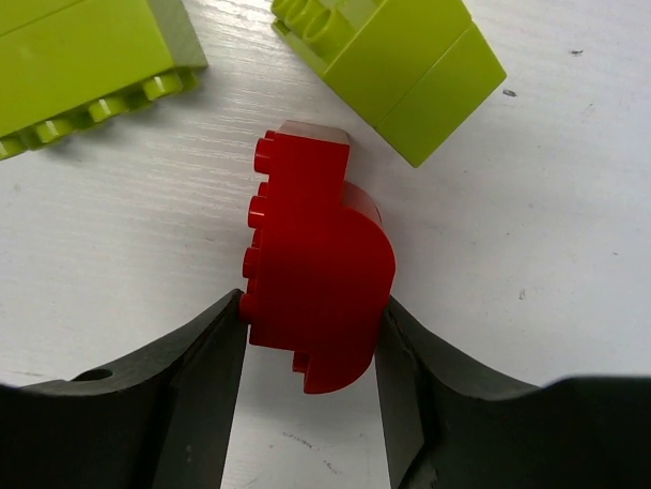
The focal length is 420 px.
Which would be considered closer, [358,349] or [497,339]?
[358,349]

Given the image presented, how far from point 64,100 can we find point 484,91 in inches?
4.08

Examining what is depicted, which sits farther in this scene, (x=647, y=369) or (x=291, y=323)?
(x=647, y=369)

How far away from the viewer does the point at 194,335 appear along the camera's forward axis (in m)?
0.100

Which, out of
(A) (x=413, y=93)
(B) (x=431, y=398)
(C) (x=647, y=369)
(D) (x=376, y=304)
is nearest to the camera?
(B) (x=431, y=398)

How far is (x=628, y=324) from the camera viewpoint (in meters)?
0.166

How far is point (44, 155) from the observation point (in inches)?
5.47

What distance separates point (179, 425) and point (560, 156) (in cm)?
13.9

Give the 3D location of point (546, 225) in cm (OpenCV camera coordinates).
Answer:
(8.0, -0.7, 15.0)

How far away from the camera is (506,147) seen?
0.456ft

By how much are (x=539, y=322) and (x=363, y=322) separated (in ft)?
0.278

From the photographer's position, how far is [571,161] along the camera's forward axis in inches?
5.54

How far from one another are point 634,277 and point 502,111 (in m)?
0.086

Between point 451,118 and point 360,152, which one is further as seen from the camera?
point 360,152

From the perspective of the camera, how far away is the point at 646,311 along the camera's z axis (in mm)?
163

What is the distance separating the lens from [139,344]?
0.548 feet

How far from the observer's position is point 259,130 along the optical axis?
13.6 centimetres

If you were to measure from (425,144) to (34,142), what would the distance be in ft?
0.353

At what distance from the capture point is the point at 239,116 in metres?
0.135

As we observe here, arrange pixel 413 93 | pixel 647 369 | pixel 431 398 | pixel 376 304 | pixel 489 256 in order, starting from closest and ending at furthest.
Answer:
pixel 431 398 → pixel 413 93 → pixel 376 304 → pixel 489 256 → pixel 647 369

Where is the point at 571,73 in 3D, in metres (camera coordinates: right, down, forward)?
(0.077, -0.054, 0.130)

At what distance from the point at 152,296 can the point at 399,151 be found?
10.9cm

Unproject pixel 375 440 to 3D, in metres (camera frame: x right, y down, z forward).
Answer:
(0.023, 0.088, 0.186)
